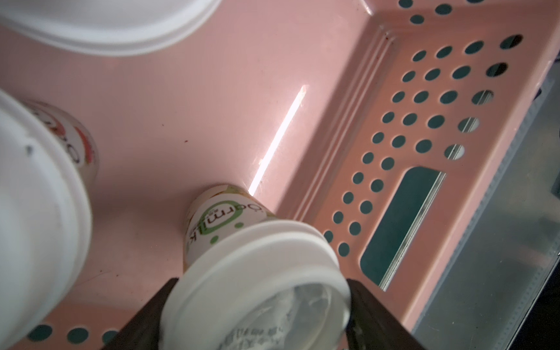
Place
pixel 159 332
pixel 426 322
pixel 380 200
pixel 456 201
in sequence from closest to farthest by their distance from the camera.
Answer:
pixel 159 332 < pixel 456 201 < pixel 380 200 < pixel 426 322

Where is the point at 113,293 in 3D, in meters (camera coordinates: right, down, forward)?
(-0.095, 0.063, 0.118)

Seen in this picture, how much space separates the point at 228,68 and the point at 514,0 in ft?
0.478

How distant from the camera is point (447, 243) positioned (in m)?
0.112

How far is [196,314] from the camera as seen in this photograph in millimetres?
60

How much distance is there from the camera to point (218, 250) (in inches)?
2.67

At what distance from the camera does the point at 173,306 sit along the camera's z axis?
0.064 metres

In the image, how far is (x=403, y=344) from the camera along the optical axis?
0.066 m

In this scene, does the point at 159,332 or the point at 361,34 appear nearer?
the point at 159,332

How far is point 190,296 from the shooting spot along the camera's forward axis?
0.205 feet

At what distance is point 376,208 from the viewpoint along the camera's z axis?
0.139 metres

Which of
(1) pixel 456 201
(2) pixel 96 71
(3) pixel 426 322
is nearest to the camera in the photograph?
(2) pixel 96 71

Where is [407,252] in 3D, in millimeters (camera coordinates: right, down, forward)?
(66, 37, 120)

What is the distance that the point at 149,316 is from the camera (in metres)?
0.069

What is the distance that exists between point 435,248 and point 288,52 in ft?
0.416

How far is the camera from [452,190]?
0.116 metres

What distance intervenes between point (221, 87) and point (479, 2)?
0.475 ft

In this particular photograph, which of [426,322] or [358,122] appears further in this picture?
[426,322]

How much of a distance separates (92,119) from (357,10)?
0.167 meters

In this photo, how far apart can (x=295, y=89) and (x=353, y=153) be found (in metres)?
0.062

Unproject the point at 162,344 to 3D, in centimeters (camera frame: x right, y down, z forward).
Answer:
(-3.6, 4.8, 6.5)

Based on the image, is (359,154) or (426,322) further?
(426,322)

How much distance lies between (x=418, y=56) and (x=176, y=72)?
0.158 meters
